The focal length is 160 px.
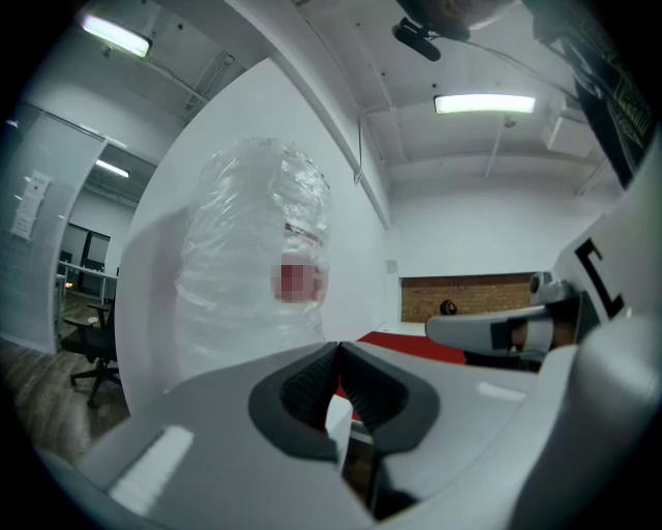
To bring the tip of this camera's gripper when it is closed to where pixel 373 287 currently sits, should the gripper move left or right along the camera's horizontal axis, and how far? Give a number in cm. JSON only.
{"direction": "right", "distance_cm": 38.1}

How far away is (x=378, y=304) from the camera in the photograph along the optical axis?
1600mm

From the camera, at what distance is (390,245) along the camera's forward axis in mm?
2099

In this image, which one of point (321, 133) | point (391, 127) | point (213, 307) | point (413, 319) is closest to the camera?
point (213, 307)

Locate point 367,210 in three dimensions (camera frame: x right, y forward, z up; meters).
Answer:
(0.316, 1.389, 0.508)

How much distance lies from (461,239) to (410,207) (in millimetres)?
840

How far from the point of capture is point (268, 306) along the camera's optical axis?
0.170 metres

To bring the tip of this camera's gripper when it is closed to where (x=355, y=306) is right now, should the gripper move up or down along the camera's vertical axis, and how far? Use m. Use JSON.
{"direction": "down", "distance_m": 0.240}

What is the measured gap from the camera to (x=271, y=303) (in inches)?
6.79

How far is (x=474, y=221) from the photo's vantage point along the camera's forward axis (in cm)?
163.3

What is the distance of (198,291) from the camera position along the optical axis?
151 mm

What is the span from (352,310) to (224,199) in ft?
3.191

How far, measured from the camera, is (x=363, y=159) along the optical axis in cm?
120.2

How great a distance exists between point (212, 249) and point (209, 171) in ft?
0.436

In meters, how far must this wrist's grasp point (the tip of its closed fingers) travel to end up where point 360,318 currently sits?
1.112

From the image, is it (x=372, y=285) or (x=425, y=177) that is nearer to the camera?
(x=372, y=285)

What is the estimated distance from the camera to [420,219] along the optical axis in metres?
1.970

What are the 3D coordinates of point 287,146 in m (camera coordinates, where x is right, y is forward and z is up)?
(-0.073, 0.205, 0.187)

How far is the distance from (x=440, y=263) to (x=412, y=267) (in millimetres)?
370

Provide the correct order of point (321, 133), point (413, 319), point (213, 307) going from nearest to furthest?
1. point (213, 307)
2. point (321, 133)
3. point (413, 319)

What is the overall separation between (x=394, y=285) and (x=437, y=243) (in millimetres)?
795

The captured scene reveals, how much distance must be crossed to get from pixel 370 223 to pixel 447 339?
1.438 metres

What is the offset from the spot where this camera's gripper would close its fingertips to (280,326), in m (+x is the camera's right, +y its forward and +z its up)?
(-0.071, 0.066, -0.021)

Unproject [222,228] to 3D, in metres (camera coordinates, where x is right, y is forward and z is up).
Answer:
(-0.134, 0.164, 0.045)

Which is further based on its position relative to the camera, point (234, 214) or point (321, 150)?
point (321, 150)

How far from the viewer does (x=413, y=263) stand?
194.1 cm

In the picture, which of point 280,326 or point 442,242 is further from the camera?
point 442,242
